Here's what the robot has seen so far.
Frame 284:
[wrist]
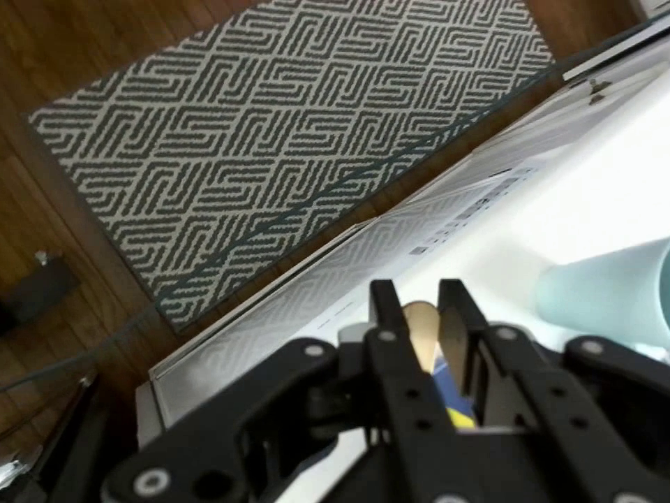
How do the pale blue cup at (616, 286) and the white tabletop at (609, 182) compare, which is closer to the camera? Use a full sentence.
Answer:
Between the pale blue cup at (616, 286) and the white tabletop at (609, 182), the one closer to the camera is the pale blue cup.
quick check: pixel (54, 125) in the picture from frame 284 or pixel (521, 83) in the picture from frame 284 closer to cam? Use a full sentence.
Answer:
Depth-wise, of pixel (54, 125) in the picture from frame 284 and pixel (521, 83) in the picture from frame 284, the nearer is pixel (54, 125) in the picture from frame 284.
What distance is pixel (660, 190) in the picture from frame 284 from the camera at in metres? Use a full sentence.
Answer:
From where the picture was taken, pixel (660, 190) in the picture from frame 284 is about 0.541 meters away.
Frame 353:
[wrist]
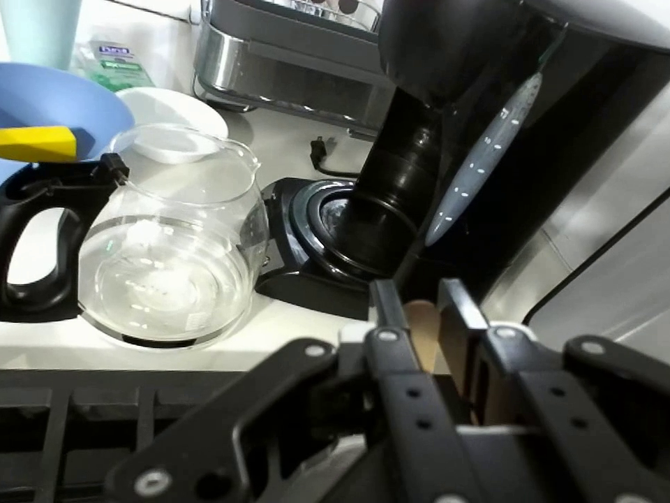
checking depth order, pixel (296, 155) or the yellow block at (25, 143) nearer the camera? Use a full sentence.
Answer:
Of pixel (296, 155) and the yellow block at (25, 143), the lower depth value goes to the yellow block at (25, 143).
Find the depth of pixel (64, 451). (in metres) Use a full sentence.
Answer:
By my estimate, pixel (64, 451) is 0.293 meters from the camera.
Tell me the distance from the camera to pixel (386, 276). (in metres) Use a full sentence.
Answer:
The z-distance from the camera to pixel (386, 276) is 0.481 meters.
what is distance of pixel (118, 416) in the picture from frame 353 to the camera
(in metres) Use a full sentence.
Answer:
Pixel (118, 416) in the picture from frame 353 appears at a camera distance of 0.333 meters.
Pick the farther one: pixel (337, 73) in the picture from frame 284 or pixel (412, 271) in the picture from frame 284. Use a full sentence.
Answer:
Given pixel (337, 73) in the picture from frame 284 and pixel (412, 271) in the picture from frame 284, the farther one from the lens is pixel (337, 73) in the picture from frame 284.
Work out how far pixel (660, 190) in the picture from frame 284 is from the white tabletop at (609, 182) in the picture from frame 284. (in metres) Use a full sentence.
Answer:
As the crow flies, pixel (660, 190) in the picture from frame 284 to the white tabletop at (609, 182) in the picture from frame 284 is 0.072 meters.
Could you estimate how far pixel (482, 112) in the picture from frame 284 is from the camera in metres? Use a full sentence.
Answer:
Measured from the camera, pixel (482, 112) in the picture from frame 284 is 1.583 meters away.
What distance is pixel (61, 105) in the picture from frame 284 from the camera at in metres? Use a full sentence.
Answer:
Looking through the camera, pixel (61, 105) in the picture from frame 284 is about 1.195 meters away.
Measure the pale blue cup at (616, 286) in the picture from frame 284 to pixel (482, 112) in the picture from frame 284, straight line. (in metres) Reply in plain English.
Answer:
Straight-line distance, the pale blue cup at (616, 286) in the picture from frame 284 to pixel (482, 112) in the picture from frame 284: 1.325 meters.
